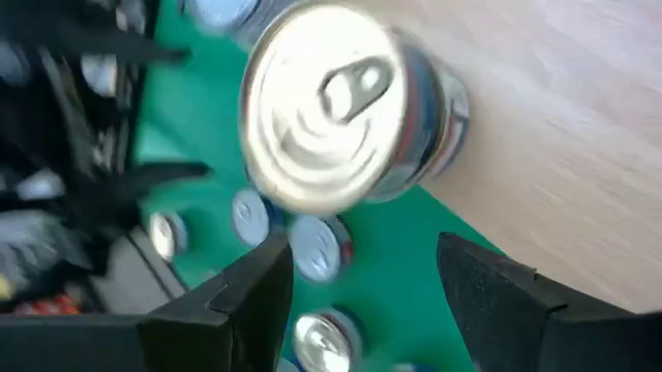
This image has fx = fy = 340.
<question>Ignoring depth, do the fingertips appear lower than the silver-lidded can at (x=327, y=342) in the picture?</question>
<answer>no</answer>
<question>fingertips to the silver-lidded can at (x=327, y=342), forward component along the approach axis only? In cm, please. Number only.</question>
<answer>20.8</answer>
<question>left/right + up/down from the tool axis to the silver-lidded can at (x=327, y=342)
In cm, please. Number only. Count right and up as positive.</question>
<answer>(-2.0, -25.2)</answer>
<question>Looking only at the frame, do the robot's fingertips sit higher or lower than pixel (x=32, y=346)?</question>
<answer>higher</answer>
